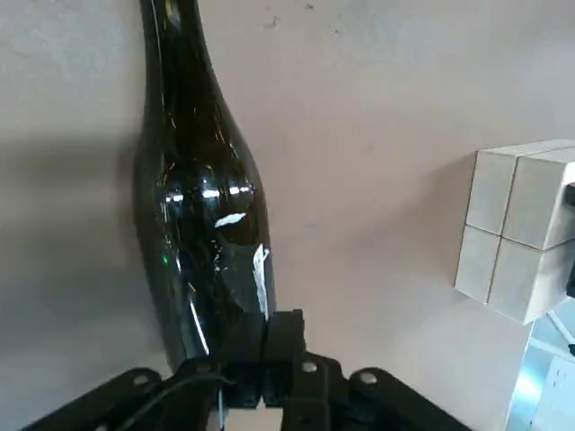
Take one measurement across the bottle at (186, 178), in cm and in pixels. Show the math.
True span ≈ 7.3 cm
Opposite edges: (133, 190), (253, 164)
Span in the image = √((253 - 133)² + (190 - 164)²) = 123 px
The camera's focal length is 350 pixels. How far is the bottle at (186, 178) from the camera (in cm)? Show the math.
Depth = focal length · true span / span in the image = 350 · 7.3 / 123 = 20.8 cm
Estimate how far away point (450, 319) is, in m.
0.518
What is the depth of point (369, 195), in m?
0.360
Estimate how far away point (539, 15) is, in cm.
41.2
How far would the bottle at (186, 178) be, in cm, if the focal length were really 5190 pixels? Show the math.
Depth = focal length · true span / span in the image = 5190 · 7.3 / 123 = 308.0 cm
